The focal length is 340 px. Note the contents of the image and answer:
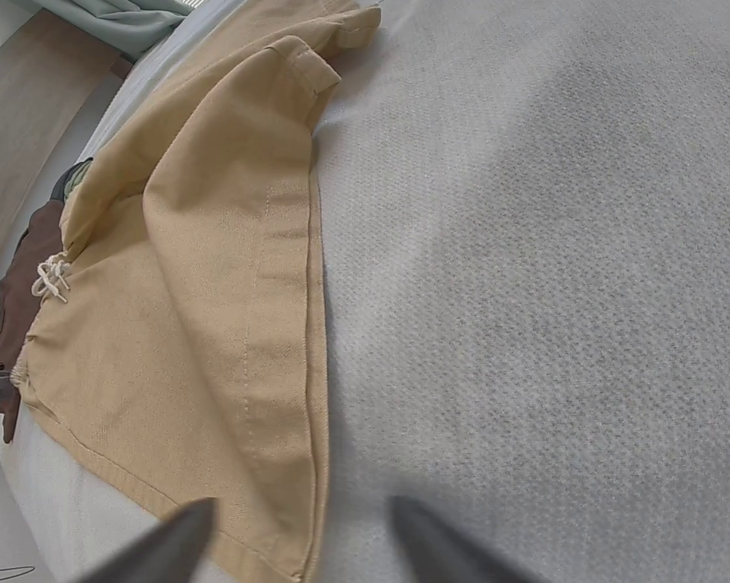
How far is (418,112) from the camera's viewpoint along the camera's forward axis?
0.443 feet

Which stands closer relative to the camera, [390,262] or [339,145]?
[390,262]

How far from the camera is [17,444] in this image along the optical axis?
0.276m

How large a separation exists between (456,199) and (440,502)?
0.290ft

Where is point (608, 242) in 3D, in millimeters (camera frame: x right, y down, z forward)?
(64, -14, 81)

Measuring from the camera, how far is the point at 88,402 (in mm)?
183

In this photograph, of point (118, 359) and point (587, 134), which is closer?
point (587, 134)

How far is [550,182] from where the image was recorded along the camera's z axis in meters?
0.095

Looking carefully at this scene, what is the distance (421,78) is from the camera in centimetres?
14.3

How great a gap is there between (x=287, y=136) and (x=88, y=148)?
3.111 ft

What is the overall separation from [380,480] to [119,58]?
163.4 cm

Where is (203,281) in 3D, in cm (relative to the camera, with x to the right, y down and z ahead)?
(-5.9, -0.4, 11.6)

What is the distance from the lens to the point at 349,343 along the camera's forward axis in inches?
4.18

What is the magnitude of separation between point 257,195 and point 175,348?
0.087 metres

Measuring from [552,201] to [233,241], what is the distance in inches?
4.42

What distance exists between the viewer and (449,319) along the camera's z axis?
94mm

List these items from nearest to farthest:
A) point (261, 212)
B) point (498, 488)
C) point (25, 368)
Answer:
point (498, 488) → point (261, 212) → point (25, 368)

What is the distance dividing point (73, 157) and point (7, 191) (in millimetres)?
257

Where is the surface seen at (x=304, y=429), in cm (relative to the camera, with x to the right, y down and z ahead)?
(-1.7, 4.0, 9.1)

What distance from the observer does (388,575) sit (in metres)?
0.071

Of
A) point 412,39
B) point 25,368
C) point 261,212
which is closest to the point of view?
point 261,212

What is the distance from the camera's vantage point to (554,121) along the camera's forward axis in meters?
0.102
